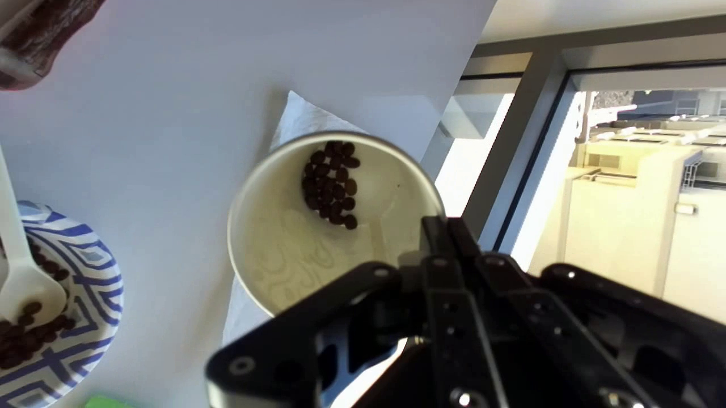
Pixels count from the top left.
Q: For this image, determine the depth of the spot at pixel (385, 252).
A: Estimated at 0.222 metres.
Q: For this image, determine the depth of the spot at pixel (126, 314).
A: Estimated at 0.344 metres.
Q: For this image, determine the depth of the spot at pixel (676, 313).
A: Estimated at 0.103 metres.
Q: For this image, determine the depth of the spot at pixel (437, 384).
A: Estimated at 0.072 metres.
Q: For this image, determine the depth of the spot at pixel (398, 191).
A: Estimated at 0.221 metres.
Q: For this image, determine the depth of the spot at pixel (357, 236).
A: Estimated at 0.235 metres.
